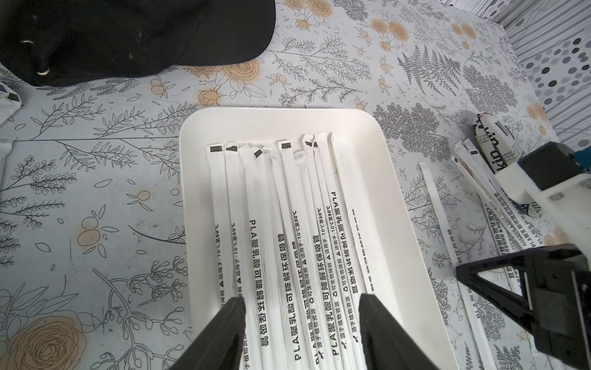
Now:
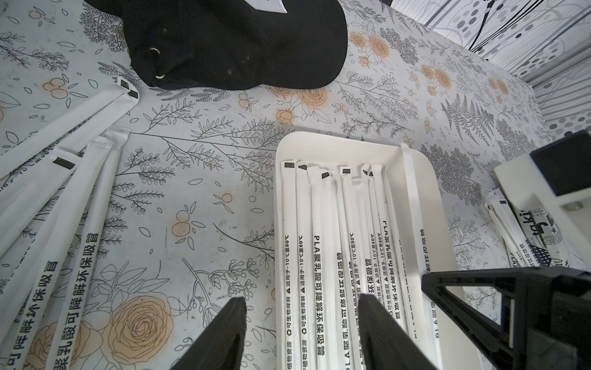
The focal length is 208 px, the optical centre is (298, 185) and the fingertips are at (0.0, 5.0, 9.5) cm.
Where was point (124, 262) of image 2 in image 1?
[19, 284]
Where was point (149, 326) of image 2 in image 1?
[56, 348]
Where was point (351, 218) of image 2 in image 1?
[293, 195]
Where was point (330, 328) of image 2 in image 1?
[273, 316]
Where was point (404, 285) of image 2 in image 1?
[361, 256]
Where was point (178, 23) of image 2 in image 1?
[44, 5]
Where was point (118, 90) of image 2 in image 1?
out of view
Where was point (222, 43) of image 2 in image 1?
[110, 23]
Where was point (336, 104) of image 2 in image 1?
[272, 75]
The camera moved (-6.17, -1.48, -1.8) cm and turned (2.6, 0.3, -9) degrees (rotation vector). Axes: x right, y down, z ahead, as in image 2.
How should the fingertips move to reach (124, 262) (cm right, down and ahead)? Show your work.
Match in image 1: (19, 284)
Lens distortion: small
Without the rotation = (19, 284) rotated by (-2.6, -0.3, 9) degrees = (-2, 250)
Disparity in x = -2 − 124 = -126 px
Pixels from centre = -2 − 298 = -300 px
Depth = (focal length × move right − pixels from centre × move ahead) / disparity = (208 × (-6.17) − (-300) × (-1.8)) / (-126) = (-1283.36 − 540) / (-126) = -1823.36 / (-126) = 14.5 cm
Right of the camera ≈ -12.2 cm
Down from the camera ≈ 5.0 cm
Offset = (right, down, depth) − fingertips = (-12.2, 5.0, 14.5) − (0.0, 5.0, 9.5) = (-12.2, 0.0, 5.0) cm
Between the fingers? no
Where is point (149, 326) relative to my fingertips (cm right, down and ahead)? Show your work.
Match in image 1: (56, 348)
Lens distortion: small
Without the rotation = (56, 348) rotated by (-2.6, -0.3, 9) degrees = (21, 323)
Disparity in x = 21 − 149 = -128 px
Pixels from centre = 21 − 298 = -277 px
Depth = (focal length × move right − pixels from centre × move ahead) / disparity = (208 × (-6.17) − (-277) × (-1.8)) / (-128) = (-1283.36 − 498.6) / (-128) = -1781.96 / (-128) = 13.9 cm
Right of the camera ≈ -10.0 cm
Down from the camera ≈ 8.8 cm
Offset = (right, down, depth) − fingertips = (-10.0, 8.8, 13.9) − (0.0, 5.0, 9.5) = (-10.0, 3.8, 4.4) cm
Between the fingers? no
